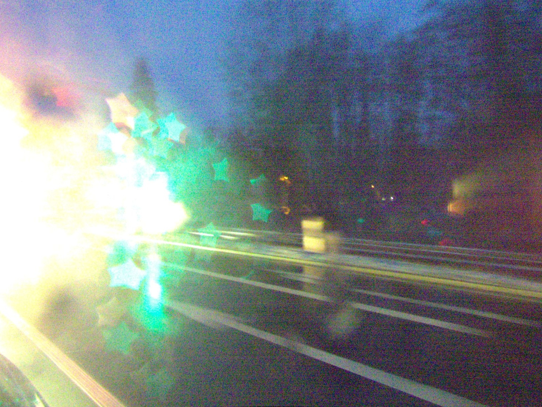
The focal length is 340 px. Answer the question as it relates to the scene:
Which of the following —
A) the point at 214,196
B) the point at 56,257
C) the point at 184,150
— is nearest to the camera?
the point at 56,257

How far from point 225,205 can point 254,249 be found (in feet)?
72.2

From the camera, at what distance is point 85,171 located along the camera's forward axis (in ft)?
186

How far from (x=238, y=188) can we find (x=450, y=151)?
1666cm

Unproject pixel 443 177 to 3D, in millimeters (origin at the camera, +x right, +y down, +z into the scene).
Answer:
(11385, -1630, 22010)

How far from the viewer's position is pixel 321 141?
140 ft

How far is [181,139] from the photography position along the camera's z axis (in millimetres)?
72933

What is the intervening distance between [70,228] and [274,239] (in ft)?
49.8

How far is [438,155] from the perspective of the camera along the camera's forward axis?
2183 centimetres

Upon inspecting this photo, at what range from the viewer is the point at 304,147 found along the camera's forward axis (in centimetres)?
2872

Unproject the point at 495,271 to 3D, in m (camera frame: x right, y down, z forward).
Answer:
(5.60, 1.63, 8.32)

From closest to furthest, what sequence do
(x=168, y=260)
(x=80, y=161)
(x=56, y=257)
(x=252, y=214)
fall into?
(x=56, y=257)
(x=168, y=260)
(x=252, y=214)
(x=80, y=161)

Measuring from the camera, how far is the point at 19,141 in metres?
78.1

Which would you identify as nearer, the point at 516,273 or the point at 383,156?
the point at 516,273

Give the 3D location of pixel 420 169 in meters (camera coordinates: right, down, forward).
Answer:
(11.86, -2.65, 26.52)

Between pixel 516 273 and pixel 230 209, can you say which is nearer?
pixel 516 273

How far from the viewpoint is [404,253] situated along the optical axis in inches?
444

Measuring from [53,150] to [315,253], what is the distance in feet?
291

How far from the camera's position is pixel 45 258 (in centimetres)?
984

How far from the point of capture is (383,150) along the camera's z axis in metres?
52.9

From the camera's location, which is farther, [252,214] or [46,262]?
[252,214]

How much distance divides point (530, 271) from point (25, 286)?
36454 millimetres

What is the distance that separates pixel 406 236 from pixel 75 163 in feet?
198
